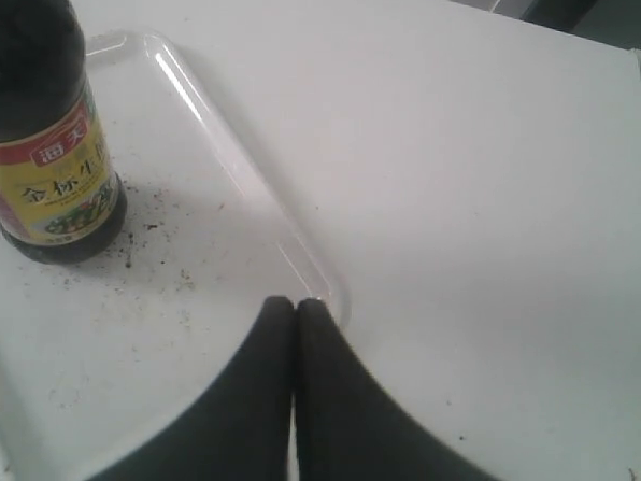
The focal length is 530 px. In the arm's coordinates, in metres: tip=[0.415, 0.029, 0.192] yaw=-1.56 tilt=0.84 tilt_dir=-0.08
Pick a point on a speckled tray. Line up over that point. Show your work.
Speckled tray: at (169, 321)
Going straight down, the gripper lands at: (247, 418)
Error right in the image ~ -0.047 m
Error up in the image ~ 0.050 m
Image right, in the arm's axes = (cos(yaw), sin(yaw)) = (cos(-1.56), sin(-1.56)) = (0.011, -1.000)
Image up, in the arm's axes = (-sin(yaw), cos(yaw)) = (1.000, 0.011)
Move = error right * image right + error up * image up = -0.047 * (0.011, -1.000) + 0.050 * (1.000, 0.011) = (0.049, 0.048) m
Goal = tip + move = (0.415, 0.029) + (0.049, 0.048) = (0.464, 0.077) m
Distance to move = sqrt(0.049**2 + 0.048**2) = 0.069 m
Lined up before moving (within 0.02 m)? 0.069 >= 0.02, so no
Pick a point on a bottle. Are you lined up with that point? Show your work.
Bottle: at (28, 126)
Going straight down, the gripper lands at: (247, 418)
Error right in the image ~ -0.089 m
Error up in the image ~ 0.081 m
Image right, in the arm's axes = (cos(yaw), sin(yaw)) = (cos(-1.56), sin(-1.56)) = (0.011, -1.000)
Image up, in the arm's axes = (-sin(yaw), cos(yaw)) = (1.000, 0.011)
Move = error right * image right + error up * image up = -0.089 * (0.011, -1.000) + 0.081 * (1.000, 0.011) = (0.080, 0.090) m
Goal = tip + move = (0.415, 0.029) + (0.080, 0.090) = (0.495, 0.119) m
Distance to move = sqrt(0.080**2 + 0.090**2) = 0.120 m
Lined up (within 0.02 m)? 0.120 >= 0.02, so no
